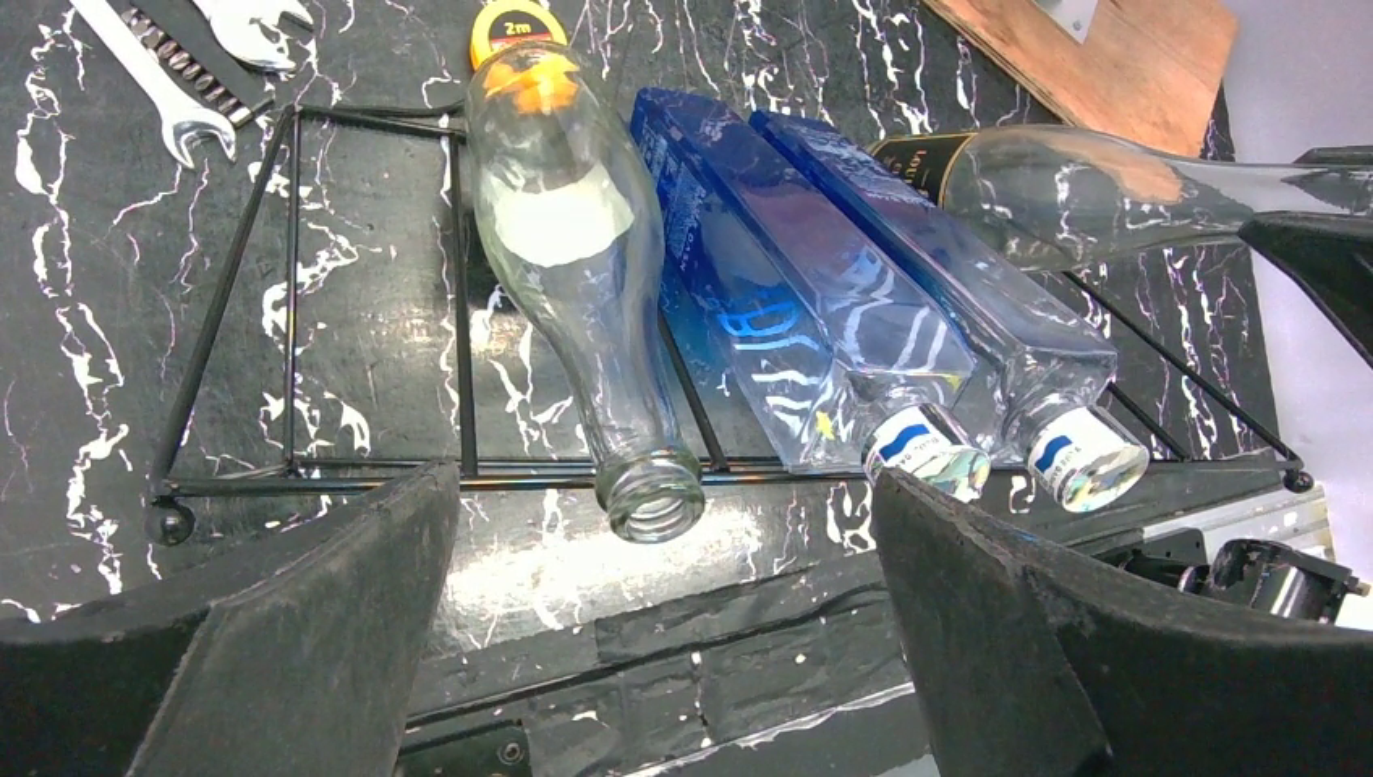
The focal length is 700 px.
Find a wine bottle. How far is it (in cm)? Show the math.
Position in the image: (1071, 198)
Edges: (1121, 140), (1121, 256)
Span in pixels = 256 − 140 = 116 px
Actual span ≈ 5.6 cm
Distance = focal length × actual span ÷ span in pixels = 700 × 5.6 ÷ 116 = 33.8 cm
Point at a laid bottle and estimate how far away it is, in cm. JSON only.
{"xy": [1032, 416], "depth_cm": 25.1}
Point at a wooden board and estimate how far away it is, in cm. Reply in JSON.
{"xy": [1127, 81], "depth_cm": 61.8}
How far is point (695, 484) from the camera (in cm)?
20.4
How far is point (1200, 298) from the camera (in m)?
0.655
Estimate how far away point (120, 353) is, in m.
0.347
